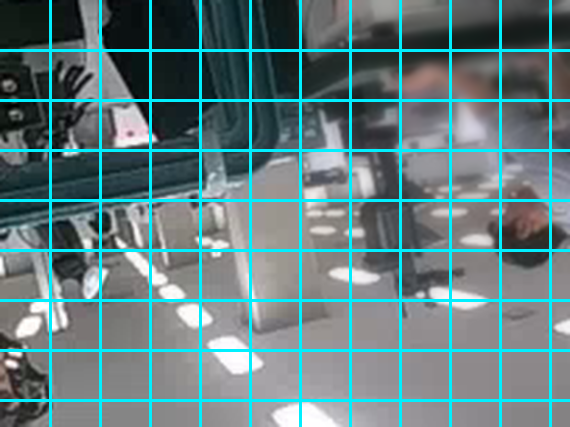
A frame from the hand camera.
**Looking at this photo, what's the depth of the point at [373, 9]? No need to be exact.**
185 centimetres

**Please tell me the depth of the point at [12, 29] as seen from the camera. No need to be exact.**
238 centimetres

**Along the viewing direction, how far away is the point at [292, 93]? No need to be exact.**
241 centimetres

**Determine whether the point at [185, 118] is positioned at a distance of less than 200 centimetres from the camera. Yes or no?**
no

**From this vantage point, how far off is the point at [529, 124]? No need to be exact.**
169 centimetres

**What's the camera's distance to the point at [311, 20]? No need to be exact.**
225 centimetres

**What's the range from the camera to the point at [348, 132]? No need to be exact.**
228 centimetres

